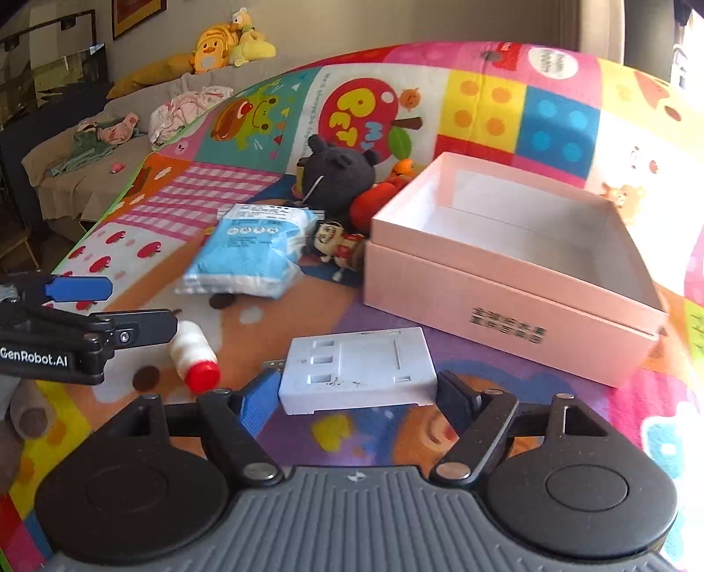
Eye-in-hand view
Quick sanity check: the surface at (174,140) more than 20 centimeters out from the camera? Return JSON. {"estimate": true}
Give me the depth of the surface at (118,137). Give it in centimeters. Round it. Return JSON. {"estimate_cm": 119}
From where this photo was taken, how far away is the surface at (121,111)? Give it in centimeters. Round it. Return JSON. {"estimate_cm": 136}
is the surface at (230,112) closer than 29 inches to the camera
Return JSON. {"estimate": true}
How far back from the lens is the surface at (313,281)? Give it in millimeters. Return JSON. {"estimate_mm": 258}
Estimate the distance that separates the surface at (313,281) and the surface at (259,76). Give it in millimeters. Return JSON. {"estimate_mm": 1173}
